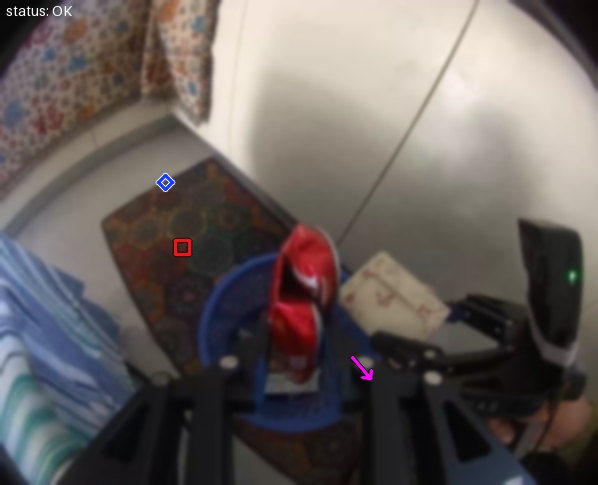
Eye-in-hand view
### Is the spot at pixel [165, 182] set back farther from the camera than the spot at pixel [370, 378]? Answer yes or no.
Yes.

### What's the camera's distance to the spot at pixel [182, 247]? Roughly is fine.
558 millimetres.

